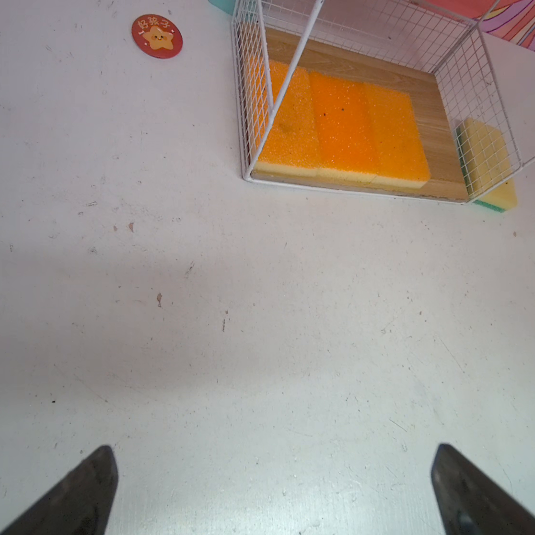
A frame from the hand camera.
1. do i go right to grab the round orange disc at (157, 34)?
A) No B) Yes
A) No
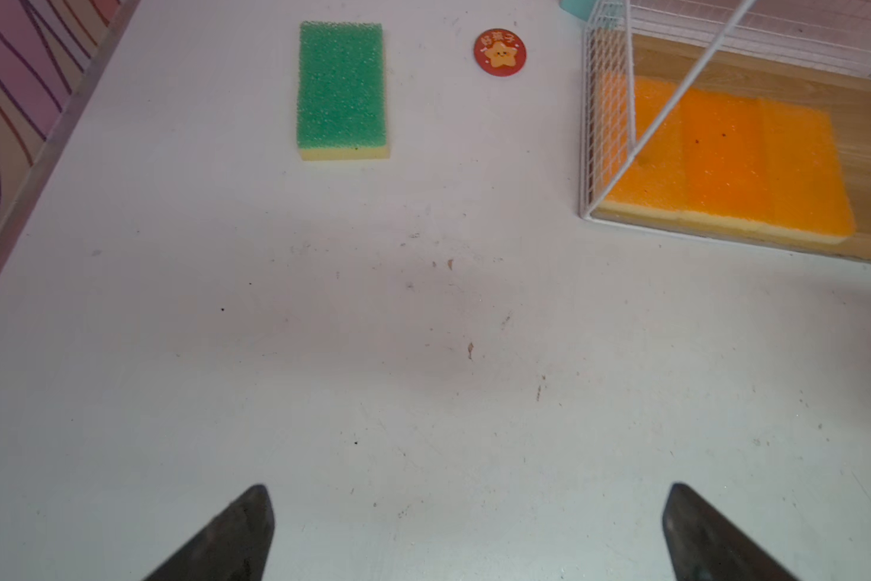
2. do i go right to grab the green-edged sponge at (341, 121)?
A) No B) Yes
A) No
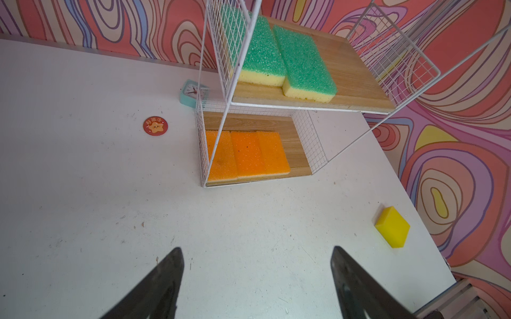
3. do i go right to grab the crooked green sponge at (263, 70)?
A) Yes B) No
A) Yes
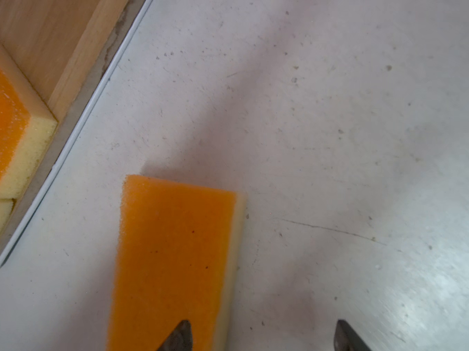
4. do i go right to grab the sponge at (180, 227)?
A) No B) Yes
A) No
